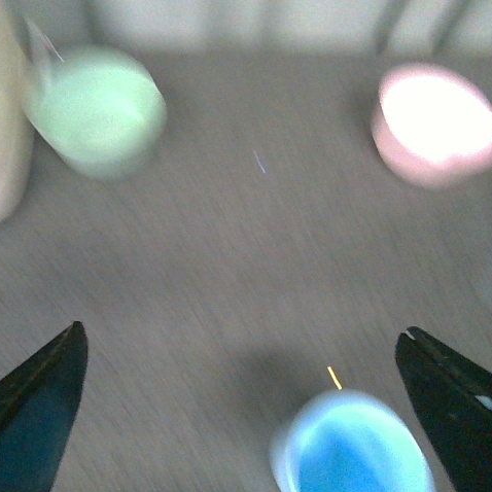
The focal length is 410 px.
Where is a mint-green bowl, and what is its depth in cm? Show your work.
Pixel: (96, 105)
Edge pixels: (56, 61), (145, 160)
Apparent span = sqrt((145 - 56)^2 + (160 - 61)^2) = 133 px
Actual span ≈ 12.7 cm
Distance from the camera = focal length * actual span / apparent span = 410 * 12.7 / 133 = 39.2 cm
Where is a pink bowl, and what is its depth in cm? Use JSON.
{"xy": [436, 134], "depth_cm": 42.4}
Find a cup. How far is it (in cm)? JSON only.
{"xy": [345, 445], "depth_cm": 27.8}
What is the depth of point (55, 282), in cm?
33.7
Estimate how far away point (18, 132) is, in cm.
35.5
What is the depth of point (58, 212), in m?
0.366
